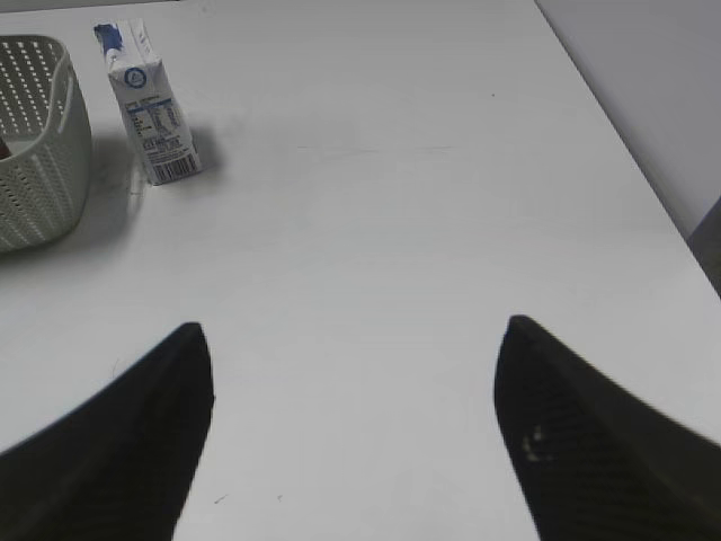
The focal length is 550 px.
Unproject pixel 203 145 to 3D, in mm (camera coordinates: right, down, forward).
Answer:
(-137, -89, 476)

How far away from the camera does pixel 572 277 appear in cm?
38.8

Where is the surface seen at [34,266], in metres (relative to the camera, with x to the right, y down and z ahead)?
(-0.236, 0.012, 0.400)

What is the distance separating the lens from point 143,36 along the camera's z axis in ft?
1.303

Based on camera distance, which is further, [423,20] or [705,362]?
[423,20]

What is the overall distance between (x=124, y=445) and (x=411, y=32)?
1.866 feet

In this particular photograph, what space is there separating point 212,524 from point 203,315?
13.1 cm

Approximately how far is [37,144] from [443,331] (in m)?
0.282

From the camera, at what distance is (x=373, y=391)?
338mm

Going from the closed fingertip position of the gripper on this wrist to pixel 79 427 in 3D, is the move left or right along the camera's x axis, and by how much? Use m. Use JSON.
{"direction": "left", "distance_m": 0.039}

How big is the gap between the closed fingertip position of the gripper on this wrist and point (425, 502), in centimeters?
21.2

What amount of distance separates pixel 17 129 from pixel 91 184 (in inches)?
3.35

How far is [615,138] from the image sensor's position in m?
0.475

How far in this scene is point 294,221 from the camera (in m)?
0.423

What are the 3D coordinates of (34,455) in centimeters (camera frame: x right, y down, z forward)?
(-4.2, 2.6, 7.1)

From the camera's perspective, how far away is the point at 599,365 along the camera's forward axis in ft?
1.138

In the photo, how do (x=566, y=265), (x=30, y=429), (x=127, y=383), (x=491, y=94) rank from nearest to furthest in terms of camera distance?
1. (x=127, y=383)
2. (x=30, y=429)
3. (x=566, y=265)
4. (x=491, y=94)

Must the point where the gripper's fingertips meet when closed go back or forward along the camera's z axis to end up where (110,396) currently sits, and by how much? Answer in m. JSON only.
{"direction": "back", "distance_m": 0.034}

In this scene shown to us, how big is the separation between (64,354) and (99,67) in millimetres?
321

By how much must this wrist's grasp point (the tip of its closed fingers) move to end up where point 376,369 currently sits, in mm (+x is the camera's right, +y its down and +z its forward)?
(10, 49, 226)

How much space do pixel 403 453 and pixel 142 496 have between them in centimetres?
25.1

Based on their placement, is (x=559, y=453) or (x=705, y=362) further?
(x=705, y=362)

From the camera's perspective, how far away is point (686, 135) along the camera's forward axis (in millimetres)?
432

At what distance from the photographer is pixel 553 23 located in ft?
1.952

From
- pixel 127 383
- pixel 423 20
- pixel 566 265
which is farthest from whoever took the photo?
pixel 423 20

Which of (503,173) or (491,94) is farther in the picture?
(491,94)

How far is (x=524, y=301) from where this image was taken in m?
0.376
